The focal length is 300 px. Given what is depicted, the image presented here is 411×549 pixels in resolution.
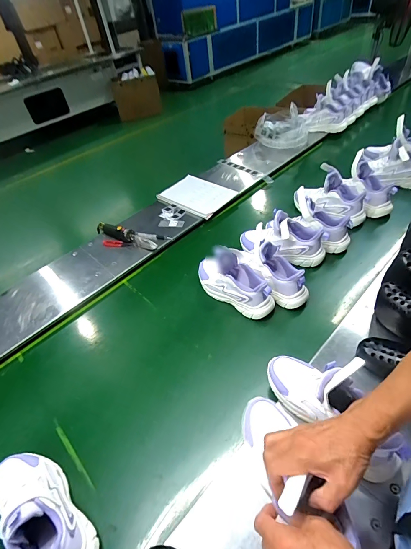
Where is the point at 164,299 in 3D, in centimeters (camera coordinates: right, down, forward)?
(-11.8, 7.1, 84.8)

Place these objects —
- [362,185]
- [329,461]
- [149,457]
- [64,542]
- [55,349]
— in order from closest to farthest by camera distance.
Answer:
[329,461], [64,542], [149,457], [55,349], [362,185]

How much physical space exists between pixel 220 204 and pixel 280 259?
0.429 m

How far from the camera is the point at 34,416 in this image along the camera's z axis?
0.665 meters

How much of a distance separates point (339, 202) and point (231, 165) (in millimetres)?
544

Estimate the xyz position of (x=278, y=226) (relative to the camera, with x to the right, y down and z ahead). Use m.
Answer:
(0.201, -0.130, 0.813)

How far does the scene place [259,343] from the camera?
713mm

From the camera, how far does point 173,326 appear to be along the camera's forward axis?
2.517 ft

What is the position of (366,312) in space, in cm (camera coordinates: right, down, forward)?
(37.7, 8.8, 69.6)

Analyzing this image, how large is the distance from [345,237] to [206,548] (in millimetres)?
778

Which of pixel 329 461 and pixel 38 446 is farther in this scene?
pixel 38 446

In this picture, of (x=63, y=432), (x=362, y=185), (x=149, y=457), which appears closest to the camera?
(x=149, y=457)

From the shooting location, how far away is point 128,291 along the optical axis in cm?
88.1

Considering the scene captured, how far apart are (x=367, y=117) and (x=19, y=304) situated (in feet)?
5.989

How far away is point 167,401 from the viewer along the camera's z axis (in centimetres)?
63.4

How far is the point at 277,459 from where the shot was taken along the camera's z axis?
0.390 metres

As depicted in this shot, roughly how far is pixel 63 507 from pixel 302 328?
1.924ft

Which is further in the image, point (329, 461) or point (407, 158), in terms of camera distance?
point (407, 158)

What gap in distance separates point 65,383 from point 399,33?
2.728 m

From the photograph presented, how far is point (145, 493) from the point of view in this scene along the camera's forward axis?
527 millimetres

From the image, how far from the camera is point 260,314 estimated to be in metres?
0.747

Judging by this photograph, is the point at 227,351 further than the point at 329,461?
Yes

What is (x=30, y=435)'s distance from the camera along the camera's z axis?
2.074ft
